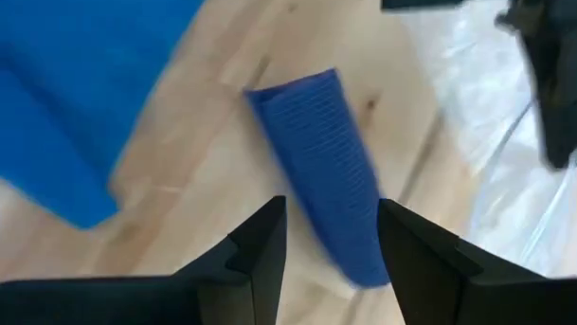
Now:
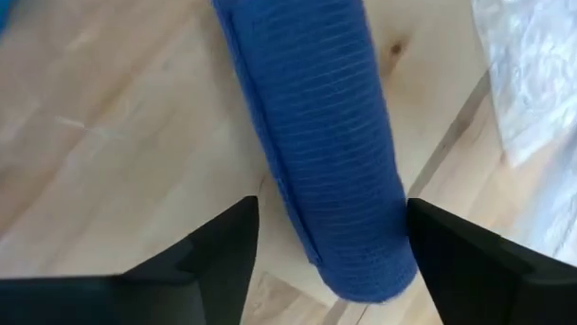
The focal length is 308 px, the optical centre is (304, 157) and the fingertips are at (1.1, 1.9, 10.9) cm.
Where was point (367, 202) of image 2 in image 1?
[362, 218]
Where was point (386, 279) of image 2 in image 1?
[378, 266]
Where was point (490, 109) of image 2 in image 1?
[447, 135]
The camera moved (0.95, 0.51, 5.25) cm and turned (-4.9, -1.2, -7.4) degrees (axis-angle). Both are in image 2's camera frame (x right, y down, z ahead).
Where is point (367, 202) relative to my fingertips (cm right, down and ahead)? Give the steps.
Match in image 1: (362, 218)
Lens distortion: small
Without the rotation = (362, 218) rotated by (4.9, 1.2, 7.4) degrees = (361, 199)
Shift in x = 361 - 367 = -6 px, too small to triangulate
Depth ≈ 9.8 cm
Right of the camera = (x - centre x) · depth / focal length = (367 - 304) · 9.8 / 308 = 2.0 cm
Down from the camera = (y - centre y) · depth / focal length = (202 - 157) · 9.8 / 308 = 1.4 cm
From the fingertips = (right, down, depth) - fingertips = (2.0, 1.4, 9.8) - (1.1, 1.9, 10.9) = (0.9, -0.5, -1.1) cm
If I closed now, would that point be between the fingertips? yes
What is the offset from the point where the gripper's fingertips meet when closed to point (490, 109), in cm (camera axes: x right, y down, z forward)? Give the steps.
Match in image 1: (447, 135)
Lens distortion: small
Without the rotation = (447, 135) rotated by (4.9, 1.2, 7.4) degrees = (459, 127)
Shift in x = 459 - 490 = -31 px
Pixels from centre = 459 - 304 = 155 px
Depth = (focal length · move right - pixels from centre · move ahead) / shift = (308 · 0.95 - 155 · 5.25) / (-31) = (292.6 - 813.75) / (-31) = -521.15 / (-31) = 16.8 cm
Right of the camera ≈ 10.3 cm
Down from the camera ≈ -2.7 cm
From the fingertips = (right, down, depth) - fingertips = (10.3, -2.7, 16.8) - (1.1, 1.9, 10.9) = (9.2, -4.6, 5.9) cm
If I closed now, would that point be between the fingertips? no
